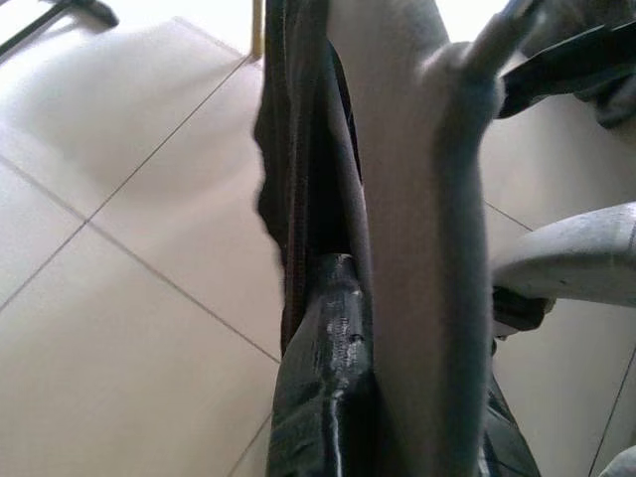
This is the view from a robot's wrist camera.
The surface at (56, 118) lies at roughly 93.0 centimeters from the camera.
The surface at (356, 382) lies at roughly 5.8 centimeters from the camera.
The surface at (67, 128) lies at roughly 92.3 centimeters from the camera.
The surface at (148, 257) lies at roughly 84.4 centimeters from the camera.
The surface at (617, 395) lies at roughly 84.9 centimeters from the camera.
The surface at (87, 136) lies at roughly 92.0 centimeters from the camera.
